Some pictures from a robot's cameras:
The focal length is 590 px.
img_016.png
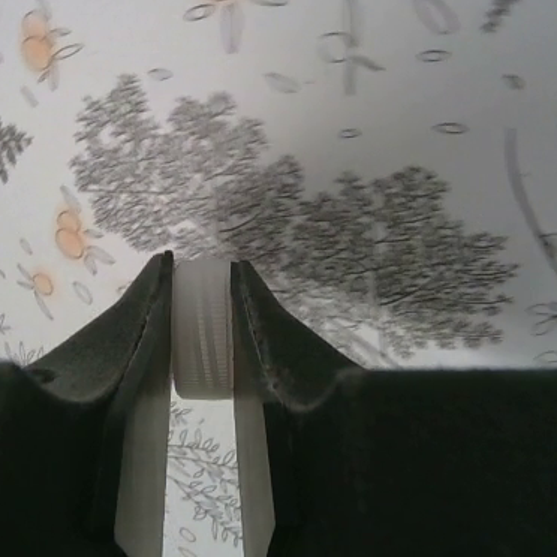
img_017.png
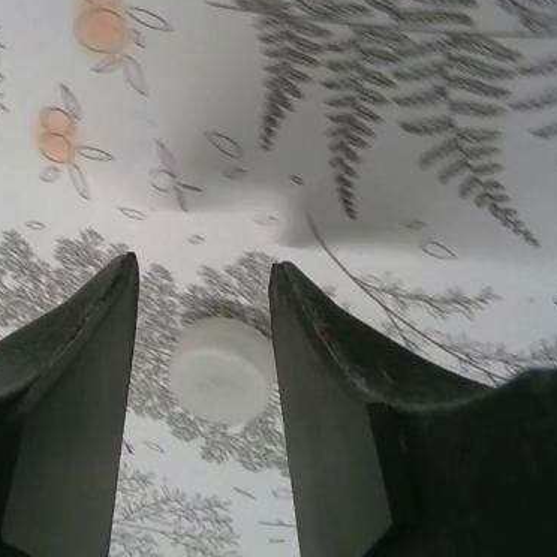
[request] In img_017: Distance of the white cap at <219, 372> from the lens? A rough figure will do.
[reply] As far as I can tell, the white cap at <219, 372> is 18 centimeters from the camera.
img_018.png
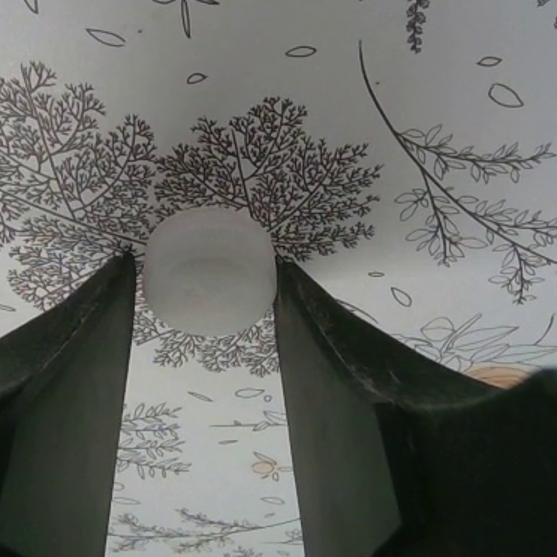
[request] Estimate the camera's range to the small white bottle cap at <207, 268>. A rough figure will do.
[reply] The camera sees the small white bottle cap at <207, 268> at a depth of 13 centimeters.
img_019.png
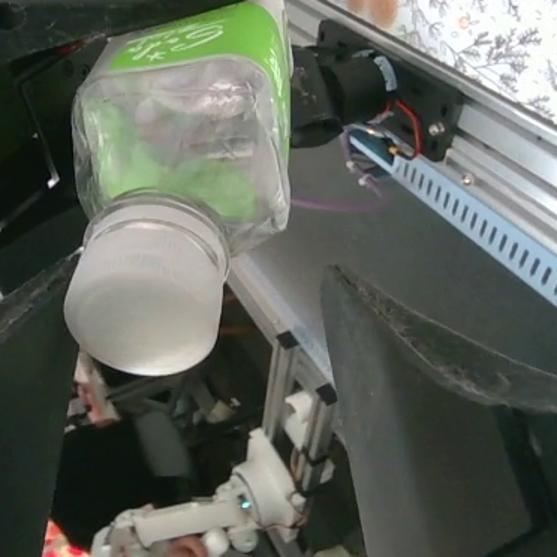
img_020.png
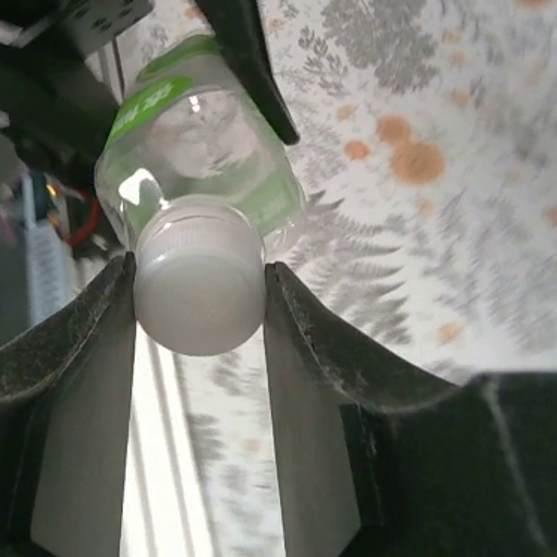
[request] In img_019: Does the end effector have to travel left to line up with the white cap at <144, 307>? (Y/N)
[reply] Y
